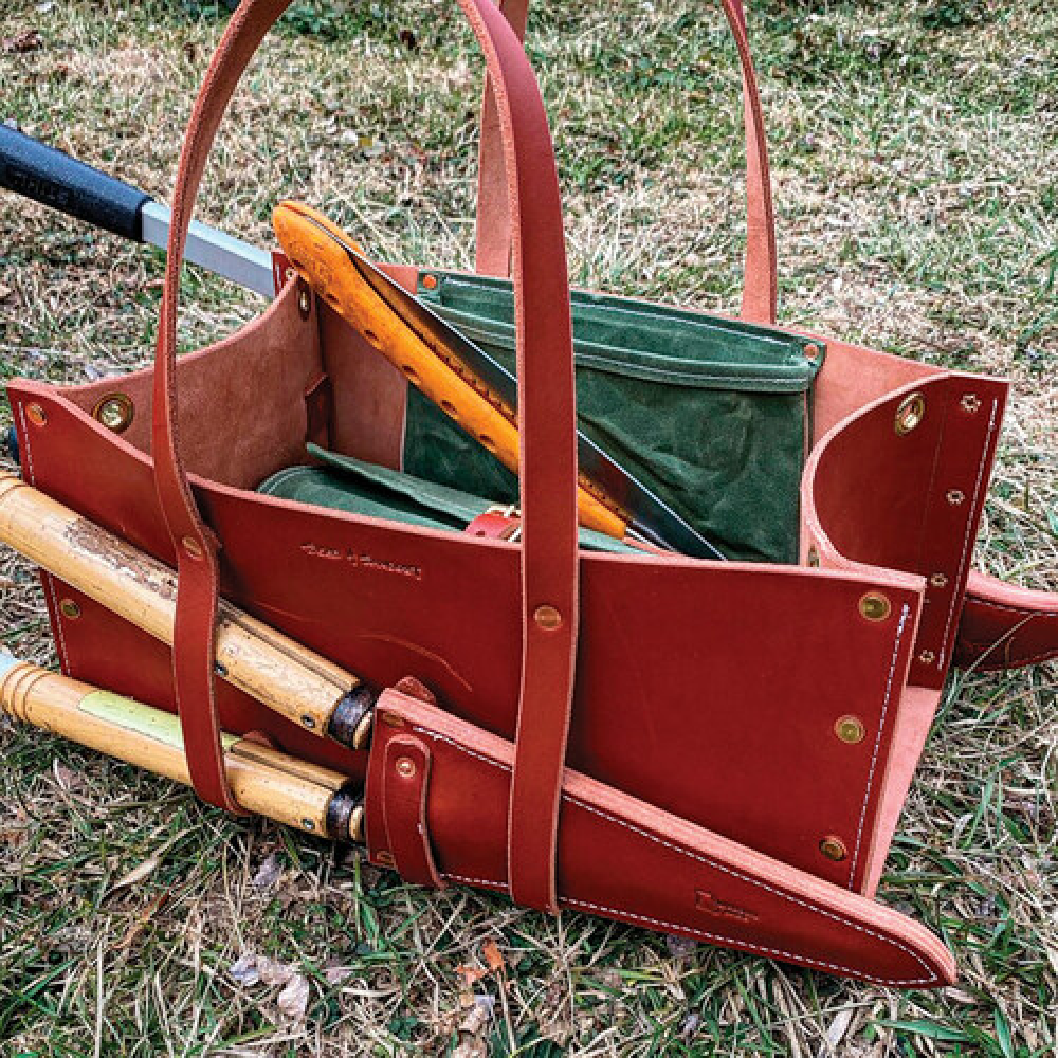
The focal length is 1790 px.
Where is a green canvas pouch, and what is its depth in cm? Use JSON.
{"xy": [650, 411], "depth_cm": 107.0}
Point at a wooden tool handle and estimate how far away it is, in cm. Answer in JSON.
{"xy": [409, 348], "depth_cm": 104.7}
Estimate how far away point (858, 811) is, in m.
0.863
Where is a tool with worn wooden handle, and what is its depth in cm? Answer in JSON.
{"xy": [468, 379], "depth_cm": 105.3}
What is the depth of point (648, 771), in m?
0.904
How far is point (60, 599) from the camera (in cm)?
101.9
